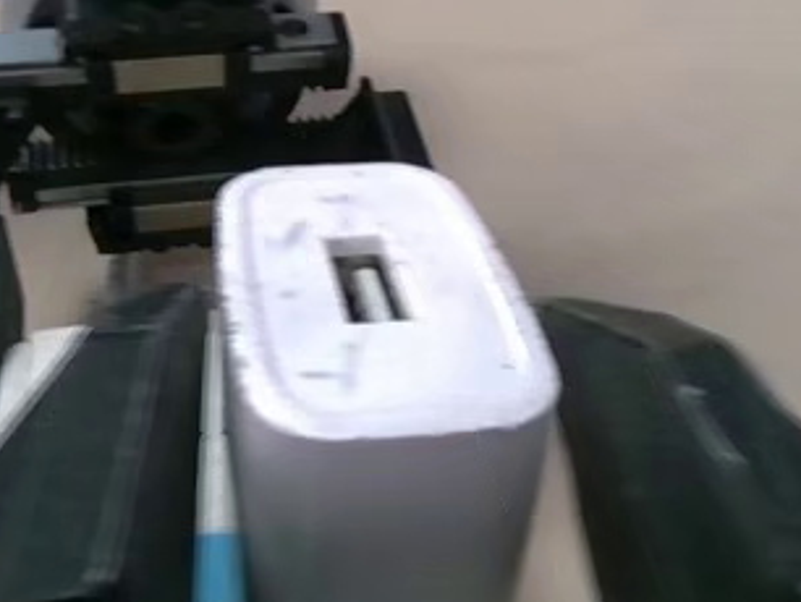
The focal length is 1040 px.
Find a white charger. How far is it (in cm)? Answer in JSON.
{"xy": [391, 372], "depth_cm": 8.0}
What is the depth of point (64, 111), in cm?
17.9
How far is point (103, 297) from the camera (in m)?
0.224
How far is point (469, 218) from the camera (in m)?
0.100
